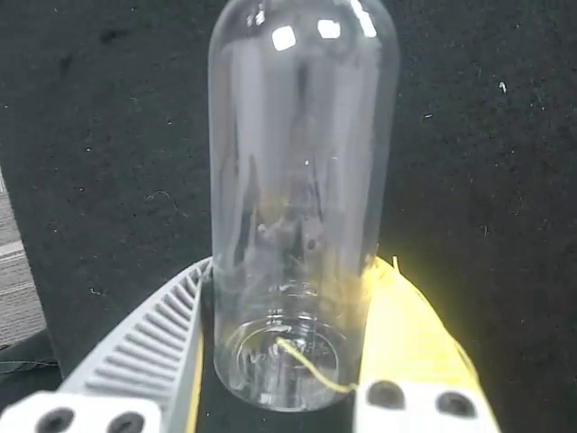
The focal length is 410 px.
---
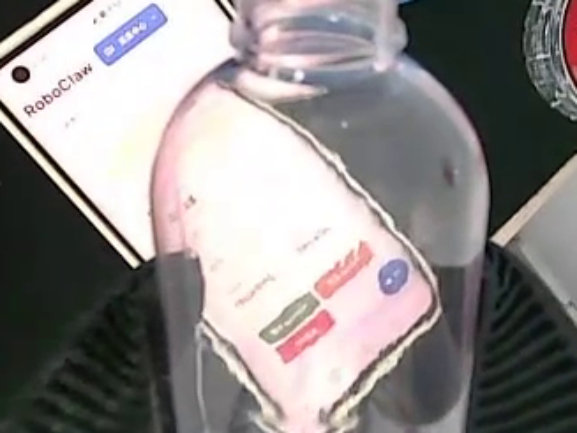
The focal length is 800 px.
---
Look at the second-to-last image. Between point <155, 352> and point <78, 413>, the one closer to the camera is point <78, 413>.
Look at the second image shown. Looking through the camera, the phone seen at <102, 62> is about 250 millimetres away.
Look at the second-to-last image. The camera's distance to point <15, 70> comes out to 210 millimetres.
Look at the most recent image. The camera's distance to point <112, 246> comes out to 261 millimetres.
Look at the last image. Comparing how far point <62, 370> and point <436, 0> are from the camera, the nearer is point <62, 370>.
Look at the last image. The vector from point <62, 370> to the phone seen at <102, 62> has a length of 163 millimetres.
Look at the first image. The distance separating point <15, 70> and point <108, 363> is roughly 187 millimetres.
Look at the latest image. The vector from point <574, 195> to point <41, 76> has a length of 251 millimetres.
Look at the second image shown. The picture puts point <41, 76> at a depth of 248 millimetres.
